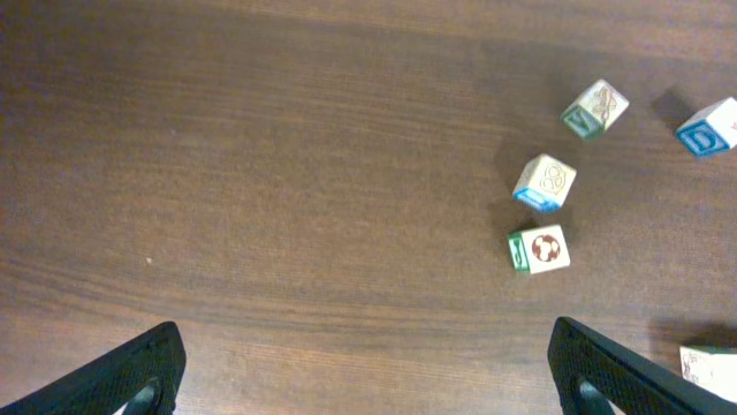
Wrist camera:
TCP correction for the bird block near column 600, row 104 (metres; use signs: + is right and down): (+0.183, -0.017)
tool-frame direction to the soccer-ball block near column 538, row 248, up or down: down
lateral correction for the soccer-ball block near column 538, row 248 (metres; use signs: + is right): +0.124
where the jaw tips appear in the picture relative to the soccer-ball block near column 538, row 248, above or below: below
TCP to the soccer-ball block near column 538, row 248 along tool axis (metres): 0.162
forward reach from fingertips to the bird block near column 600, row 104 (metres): 0.229
